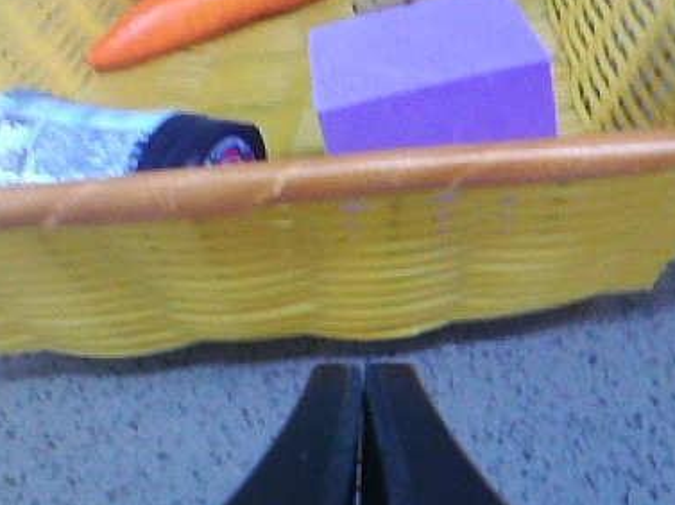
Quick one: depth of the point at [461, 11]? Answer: It's about 9.8 inches away.
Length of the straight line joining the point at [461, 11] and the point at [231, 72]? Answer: 6.6 inches
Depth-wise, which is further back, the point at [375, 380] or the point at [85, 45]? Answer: The point at [85, 45] is the more distant one.
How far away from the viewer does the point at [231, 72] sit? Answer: 15.6 inches.
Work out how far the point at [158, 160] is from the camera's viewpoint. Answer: Estimated at 9.7 inches.
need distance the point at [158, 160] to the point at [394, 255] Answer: About 3.1 inches apart.
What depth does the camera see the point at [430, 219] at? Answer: Looks like 7.6 inches.
